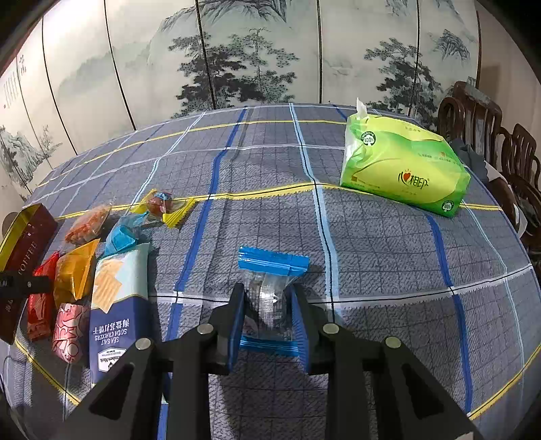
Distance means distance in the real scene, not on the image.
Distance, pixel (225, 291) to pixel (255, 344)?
0.042 meters
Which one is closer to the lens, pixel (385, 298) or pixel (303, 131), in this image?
Pixel (385, 298)
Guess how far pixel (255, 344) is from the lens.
0.106 meters
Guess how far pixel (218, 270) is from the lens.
0.145 meters
